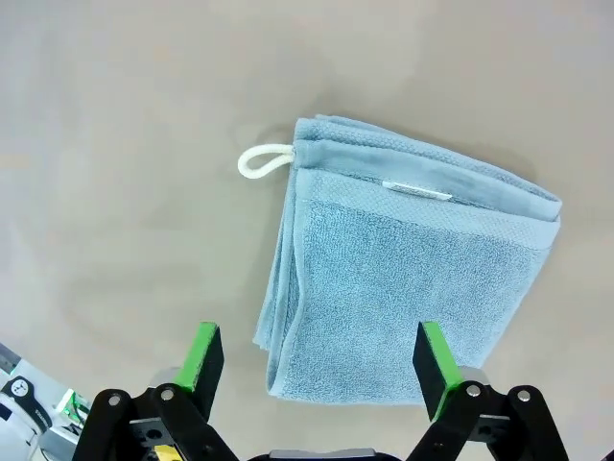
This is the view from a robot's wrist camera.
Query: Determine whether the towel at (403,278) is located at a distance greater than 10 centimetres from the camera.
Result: yes
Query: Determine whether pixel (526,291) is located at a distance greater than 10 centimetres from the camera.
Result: yes
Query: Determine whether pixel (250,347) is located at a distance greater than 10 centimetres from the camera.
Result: yes
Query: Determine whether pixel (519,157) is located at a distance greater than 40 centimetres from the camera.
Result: no
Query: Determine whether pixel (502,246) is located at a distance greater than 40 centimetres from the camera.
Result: no
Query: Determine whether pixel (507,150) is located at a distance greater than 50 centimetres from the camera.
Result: no
